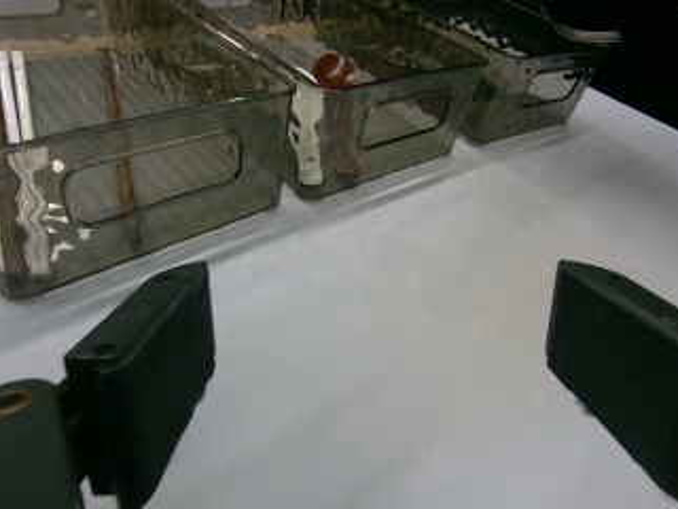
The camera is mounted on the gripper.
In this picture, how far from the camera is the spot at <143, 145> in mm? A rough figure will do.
196 millimeters.
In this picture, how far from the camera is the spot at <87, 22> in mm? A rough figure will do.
385 millimeters.
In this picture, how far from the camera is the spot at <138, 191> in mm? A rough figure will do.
268 millimeters.
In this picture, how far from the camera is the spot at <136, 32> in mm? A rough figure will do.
380 millimeters.
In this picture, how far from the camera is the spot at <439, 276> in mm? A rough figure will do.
268 millimeters.
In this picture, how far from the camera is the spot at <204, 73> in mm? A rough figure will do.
313 millimeters.
